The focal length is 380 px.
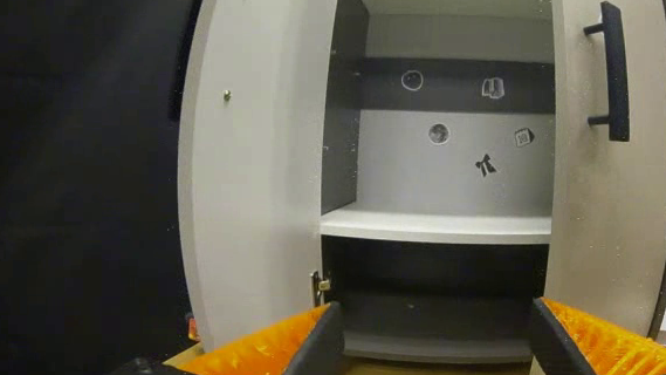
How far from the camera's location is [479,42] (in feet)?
2.036

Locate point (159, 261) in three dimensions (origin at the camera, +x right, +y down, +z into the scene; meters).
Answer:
(-0.478, 0.233, 0.921)

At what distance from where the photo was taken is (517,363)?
0.558m

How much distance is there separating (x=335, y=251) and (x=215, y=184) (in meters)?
0.323

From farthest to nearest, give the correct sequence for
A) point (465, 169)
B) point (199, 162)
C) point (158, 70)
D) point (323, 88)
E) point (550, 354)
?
point (158, 70)
point (465, 169)
point (323, 88)
point (199, 162)
point (550, 354)

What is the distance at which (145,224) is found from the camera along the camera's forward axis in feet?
2.892

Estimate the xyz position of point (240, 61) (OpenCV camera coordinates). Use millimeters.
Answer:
(-77, -107, 274)

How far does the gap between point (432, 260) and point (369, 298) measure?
147 mm

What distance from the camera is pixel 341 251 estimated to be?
1.950ft

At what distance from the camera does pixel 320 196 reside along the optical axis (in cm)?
47.2

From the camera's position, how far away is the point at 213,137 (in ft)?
0.836

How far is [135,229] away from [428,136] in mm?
745

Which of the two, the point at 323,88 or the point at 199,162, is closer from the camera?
the point at 199,162

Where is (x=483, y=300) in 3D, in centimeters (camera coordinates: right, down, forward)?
(25.9, 24.2, 61.4)

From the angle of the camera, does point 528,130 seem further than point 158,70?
No

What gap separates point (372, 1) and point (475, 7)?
196mm

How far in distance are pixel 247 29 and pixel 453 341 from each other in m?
0.501

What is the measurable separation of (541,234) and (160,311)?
3.117 ft

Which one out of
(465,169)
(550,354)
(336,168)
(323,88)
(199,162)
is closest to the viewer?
(550,354)

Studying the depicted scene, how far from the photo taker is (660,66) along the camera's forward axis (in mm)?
298

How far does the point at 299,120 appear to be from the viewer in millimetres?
396

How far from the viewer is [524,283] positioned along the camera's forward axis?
25.39 inches
